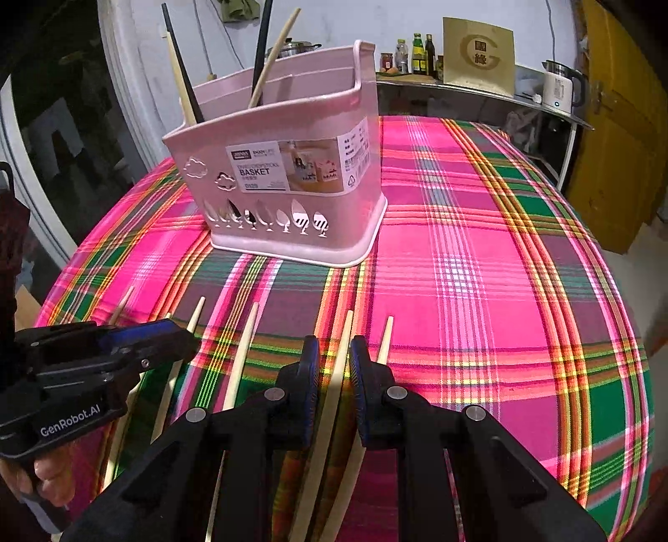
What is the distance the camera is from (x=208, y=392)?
125 millimetres

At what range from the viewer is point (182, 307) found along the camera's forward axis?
0.170 meters

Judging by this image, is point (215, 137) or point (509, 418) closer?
point (509, 418)

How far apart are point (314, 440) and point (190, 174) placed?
0.189 meters

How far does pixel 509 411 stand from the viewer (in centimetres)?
9.3

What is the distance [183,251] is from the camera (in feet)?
0.711

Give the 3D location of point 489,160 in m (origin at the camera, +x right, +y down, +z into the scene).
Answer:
(0.202, -0.154, 0.260)

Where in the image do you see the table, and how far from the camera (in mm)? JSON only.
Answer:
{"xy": [480, 250], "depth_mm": 163}

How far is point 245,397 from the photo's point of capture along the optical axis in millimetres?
121

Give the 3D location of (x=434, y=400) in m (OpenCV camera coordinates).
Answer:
(0.049, 0.058, 0.107)

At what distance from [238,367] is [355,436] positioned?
0.073 meters

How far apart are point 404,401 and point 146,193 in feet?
1.701

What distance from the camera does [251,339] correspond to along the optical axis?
145mm

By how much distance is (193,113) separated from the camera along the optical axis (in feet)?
0.503

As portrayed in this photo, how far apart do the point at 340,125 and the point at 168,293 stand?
0.591 ft

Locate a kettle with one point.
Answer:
[559,87]

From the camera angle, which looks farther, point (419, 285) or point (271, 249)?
point (271, 249)

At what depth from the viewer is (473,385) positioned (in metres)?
0.107

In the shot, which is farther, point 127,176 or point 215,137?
point 127,176
